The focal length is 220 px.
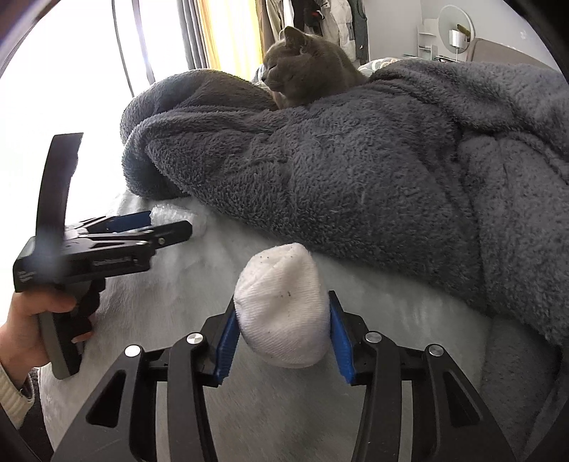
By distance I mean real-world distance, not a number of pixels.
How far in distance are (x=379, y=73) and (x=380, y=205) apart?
0.27m

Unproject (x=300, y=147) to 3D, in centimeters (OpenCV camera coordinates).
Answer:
(1.5, -8.5, 18.8)

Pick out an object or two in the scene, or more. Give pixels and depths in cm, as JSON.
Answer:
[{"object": "balled white sock", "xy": [282, 305], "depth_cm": 9.6}, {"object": "bubble wrap", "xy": [172, 215], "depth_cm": 20.2}]

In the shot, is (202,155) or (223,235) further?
(223,235)

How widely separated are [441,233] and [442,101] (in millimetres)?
161

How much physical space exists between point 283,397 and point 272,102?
15.25 inches

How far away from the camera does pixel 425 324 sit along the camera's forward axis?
0.13 meters

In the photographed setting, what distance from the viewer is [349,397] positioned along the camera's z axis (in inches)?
4.10

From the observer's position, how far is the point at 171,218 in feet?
0.66

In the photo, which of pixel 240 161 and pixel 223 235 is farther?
pixel 223 235

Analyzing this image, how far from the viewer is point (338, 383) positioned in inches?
4.40

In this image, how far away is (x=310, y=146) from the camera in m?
0.19

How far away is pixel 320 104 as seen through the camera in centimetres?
23.1

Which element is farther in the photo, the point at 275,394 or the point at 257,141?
the point at 257,141

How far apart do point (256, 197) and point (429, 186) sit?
141 mm

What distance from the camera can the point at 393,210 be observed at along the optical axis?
0.454 feet

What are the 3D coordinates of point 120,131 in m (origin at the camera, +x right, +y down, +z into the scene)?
(-0.301, -0.200, 0.281)

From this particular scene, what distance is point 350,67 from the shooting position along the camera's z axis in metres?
0.26
